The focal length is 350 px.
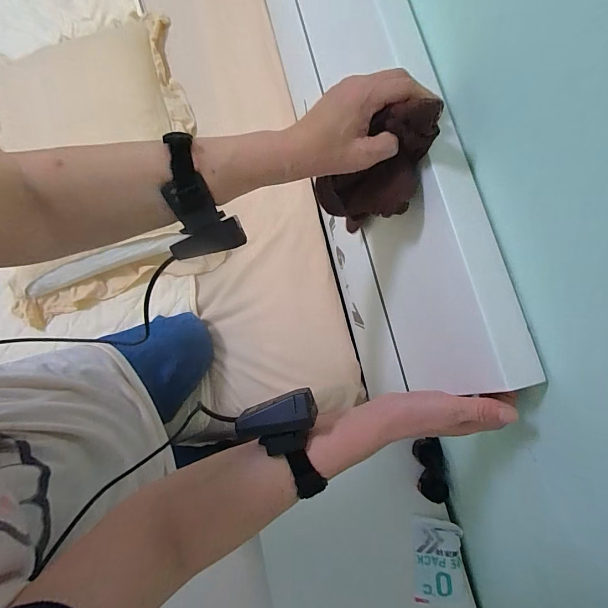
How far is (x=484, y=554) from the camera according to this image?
0.636 meters

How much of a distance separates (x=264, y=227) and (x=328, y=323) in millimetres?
283

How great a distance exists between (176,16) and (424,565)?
1638 mm

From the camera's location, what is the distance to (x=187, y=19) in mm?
1165

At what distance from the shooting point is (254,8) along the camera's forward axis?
43.86 inches

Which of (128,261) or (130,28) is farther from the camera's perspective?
(130,28)

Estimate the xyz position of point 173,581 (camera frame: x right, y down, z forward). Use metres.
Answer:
(-0.098, 0.212, 0.259)

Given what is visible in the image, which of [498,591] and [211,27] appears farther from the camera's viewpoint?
[211,27]

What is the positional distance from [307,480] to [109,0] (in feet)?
5.037

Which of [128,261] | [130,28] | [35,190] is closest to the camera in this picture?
[35,190]

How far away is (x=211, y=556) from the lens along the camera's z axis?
0.273 m

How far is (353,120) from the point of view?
0.296 metres

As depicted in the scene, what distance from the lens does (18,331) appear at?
897 mm

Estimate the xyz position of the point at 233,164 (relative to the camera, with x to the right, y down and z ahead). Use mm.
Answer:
(-58, -117, 306)

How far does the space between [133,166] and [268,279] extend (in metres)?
0.547

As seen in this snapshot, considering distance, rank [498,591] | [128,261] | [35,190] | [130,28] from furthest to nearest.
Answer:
[130,28] > [128,261] > [498,591] > [35,190]

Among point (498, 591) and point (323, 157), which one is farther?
point (498, 591)

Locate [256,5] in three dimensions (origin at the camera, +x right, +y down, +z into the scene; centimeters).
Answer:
(-13.5, -89.2, 111.0)

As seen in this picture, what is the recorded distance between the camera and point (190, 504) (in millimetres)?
284

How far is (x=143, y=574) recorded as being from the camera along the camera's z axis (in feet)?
0.811

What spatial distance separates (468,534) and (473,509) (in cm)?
5.9

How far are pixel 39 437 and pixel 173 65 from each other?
1.171m

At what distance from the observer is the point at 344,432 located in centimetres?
30.0
